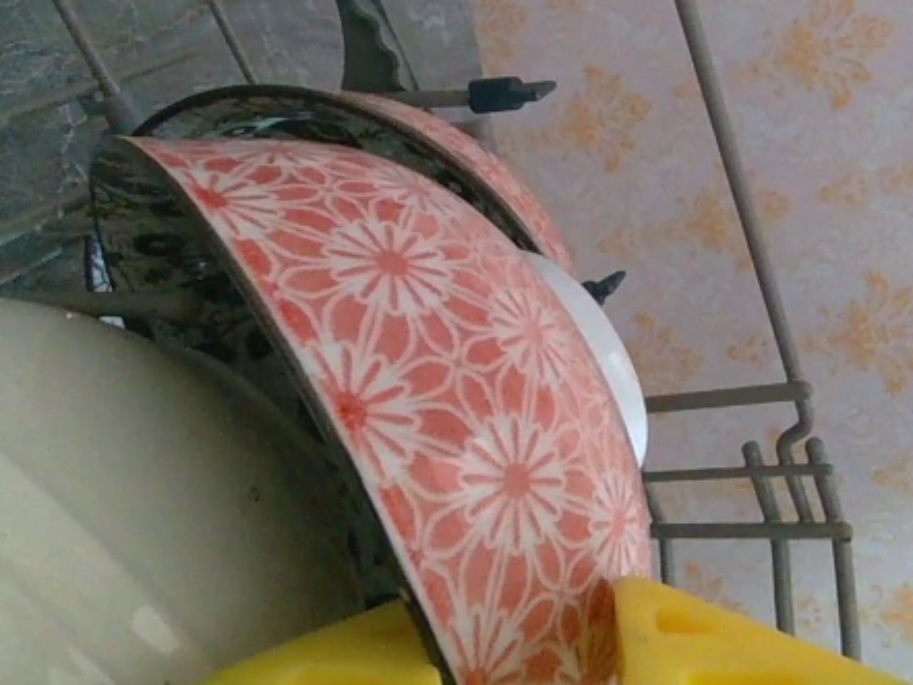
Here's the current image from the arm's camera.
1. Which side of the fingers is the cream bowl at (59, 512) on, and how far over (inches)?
1.8 inches to the left, approximately.
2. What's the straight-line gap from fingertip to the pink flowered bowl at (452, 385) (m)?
My estimate: 0.034 metres.
